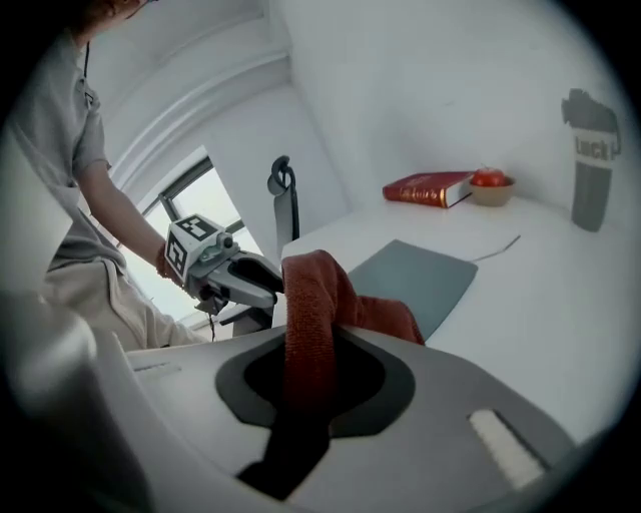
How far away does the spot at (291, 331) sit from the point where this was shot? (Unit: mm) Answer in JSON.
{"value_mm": 73}
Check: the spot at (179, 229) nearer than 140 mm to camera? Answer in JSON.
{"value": false}
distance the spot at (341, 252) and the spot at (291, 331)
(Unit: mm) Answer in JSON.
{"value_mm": 279}
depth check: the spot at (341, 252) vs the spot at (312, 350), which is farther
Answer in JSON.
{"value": "spot at (341, 252)"}
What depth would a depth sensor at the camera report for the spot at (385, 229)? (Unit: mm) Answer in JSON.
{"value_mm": 347}
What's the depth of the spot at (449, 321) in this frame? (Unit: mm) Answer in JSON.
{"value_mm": 115}
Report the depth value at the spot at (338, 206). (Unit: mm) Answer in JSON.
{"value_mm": 1583}
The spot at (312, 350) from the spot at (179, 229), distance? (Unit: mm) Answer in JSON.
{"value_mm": 247}
